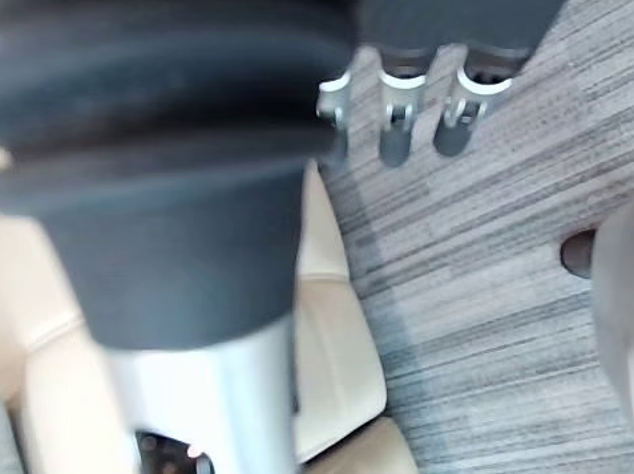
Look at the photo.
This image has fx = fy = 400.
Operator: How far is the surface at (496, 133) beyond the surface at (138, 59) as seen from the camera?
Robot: Roughly 55.5 cm.
